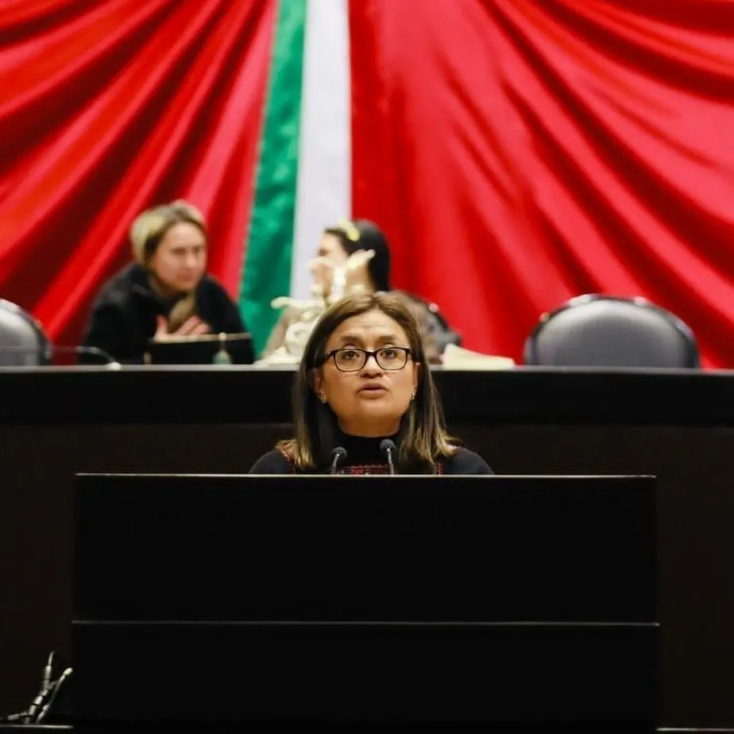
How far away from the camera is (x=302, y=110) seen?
926cm

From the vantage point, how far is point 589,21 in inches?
358

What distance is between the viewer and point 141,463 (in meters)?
4.80

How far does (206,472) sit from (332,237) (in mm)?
2956

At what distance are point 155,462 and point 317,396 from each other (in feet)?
2.21

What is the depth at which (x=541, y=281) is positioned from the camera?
29.8 feet

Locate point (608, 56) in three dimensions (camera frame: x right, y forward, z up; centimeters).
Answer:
(75, 912, 97)

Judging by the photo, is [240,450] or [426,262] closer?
[240,450]

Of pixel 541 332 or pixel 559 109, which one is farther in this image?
pixel 559 109

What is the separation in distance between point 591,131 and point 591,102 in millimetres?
90

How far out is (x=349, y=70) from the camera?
365 inches

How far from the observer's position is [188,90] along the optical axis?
9.09 meters

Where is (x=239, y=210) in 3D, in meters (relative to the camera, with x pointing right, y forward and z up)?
(-0.40, 9.20, 0.49)

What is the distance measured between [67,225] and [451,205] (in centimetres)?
120

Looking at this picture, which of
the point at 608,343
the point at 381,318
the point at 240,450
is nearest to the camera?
the point at 381,318

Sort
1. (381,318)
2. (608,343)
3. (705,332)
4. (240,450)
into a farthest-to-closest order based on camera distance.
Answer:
(705,332) → (608,343) → (240,450) → (381,318)

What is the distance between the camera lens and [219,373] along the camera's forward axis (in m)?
4.93

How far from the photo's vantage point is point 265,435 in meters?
4.89

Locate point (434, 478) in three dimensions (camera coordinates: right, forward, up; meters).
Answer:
(0.06, 2.73, -0.10)

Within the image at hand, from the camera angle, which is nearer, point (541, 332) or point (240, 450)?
point (240, 450)

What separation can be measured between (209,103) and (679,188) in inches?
58.8

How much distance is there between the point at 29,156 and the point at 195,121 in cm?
53

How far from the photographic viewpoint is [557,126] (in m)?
9.07
